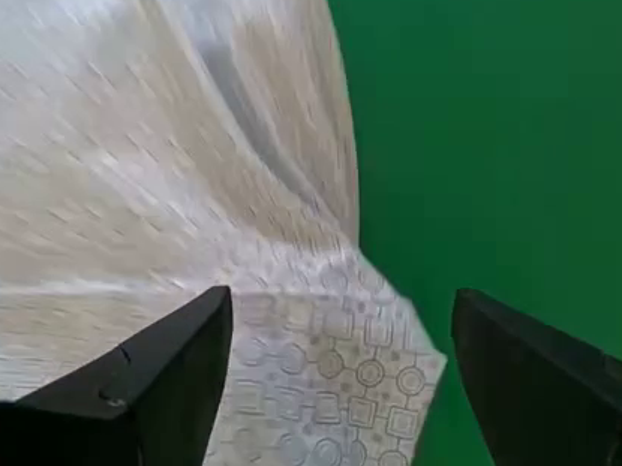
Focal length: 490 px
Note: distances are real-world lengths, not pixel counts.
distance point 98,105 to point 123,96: 1.0 centimetres
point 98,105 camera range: 16.6 centimetres
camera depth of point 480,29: 17.2 centimetres
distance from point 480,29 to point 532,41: 1.8 centimetres
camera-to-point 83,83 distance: 16.7 centimetres
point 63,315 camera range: 16.4 centimetres
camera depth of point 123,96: 16.6 centimetres
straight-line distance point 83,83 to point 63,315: 8.2 centimetres
